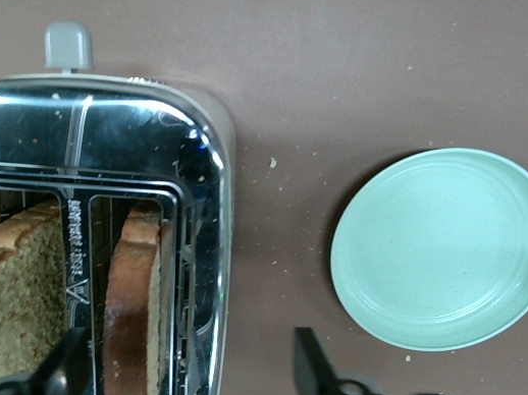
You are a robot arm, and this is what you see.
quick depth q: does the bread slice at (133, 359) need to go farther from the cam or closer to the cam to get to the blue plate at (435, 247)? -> farther
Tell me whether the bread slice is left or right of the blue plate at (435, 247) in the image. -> left
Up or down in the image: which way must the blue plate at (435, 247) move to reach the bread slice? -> down
